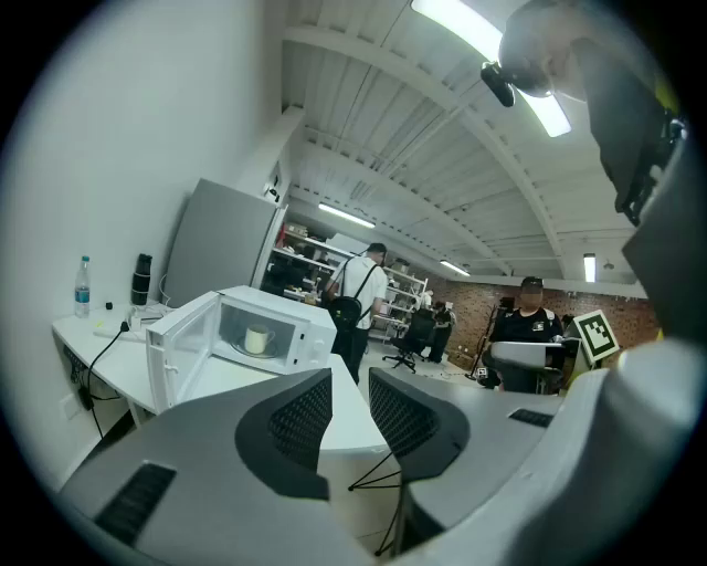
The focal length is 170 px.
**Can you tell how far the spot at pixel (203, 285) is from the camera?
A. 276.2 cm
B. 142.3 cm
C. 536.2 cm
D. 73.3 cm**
D

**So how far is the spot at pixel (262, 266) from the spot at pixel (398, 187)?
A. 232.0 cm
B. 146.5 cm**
A

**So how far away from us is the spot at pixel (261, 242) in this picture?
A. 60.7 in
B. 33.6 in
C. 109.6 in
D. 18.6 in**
B

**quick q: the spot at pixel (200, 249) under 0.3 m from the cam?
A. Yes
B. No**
B

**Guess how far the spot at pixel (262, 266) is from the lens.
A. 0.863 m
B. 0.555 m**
A

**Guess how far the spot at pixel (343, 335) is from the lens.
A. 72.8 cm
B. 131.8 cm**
B

